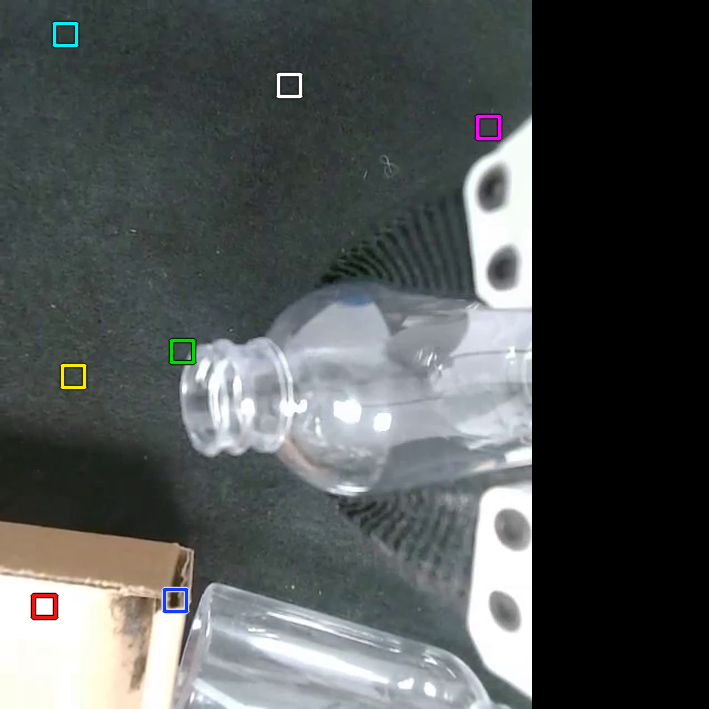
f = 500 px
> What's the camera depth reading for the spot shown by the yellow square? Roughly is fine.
0.17 metres.
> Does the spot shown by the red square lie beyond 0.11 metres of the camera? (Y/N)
Y.
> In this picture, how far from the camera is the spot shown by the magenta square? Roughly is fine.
0.19 metres.
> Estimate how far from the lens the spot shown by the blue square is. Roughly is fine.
0.12 metres.
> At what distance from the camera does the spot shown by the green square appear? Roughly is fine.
0.18 metres.
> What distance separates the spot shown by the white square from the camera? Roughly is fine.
0.19 metres.
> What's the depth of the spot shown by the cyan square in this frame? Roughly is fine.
0.18 metres.
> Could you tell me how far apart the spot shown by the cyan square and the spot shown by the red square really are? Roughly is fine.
0.19 metres.
